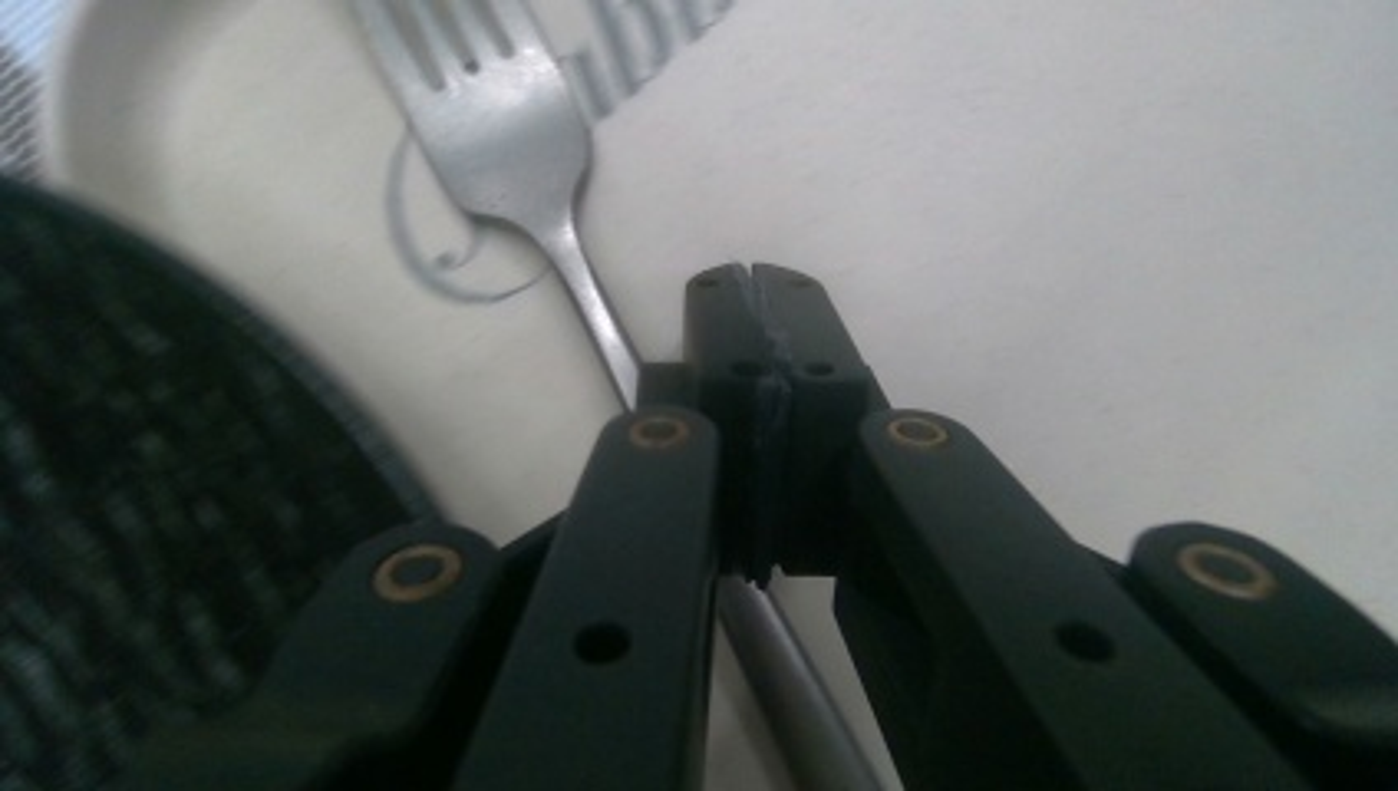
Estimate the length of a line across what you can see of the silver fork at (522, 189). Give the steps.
Physical size ≈ 1.9 cm
Endpoints: (477, 212), (589, 156)
Size in the image = sqrt((589 - 477)^2 + (212 - 156)^2) = 125 px
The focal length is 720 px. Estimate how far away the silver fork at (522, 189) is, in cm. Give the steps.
Distance = focal length * physical size / size in the image = 720 * 1.9 / 125 = 10.9 cm
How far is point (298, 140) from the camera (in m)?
0.107
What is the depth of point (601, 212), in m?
0.110
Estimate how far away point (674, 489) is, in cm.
6.9
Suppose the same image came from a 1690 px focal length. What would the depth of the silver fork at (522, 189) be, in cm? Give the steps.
Distance = focal length * physical size / size in the image = 1690 * 1.9 / 125 = 25.7 cm
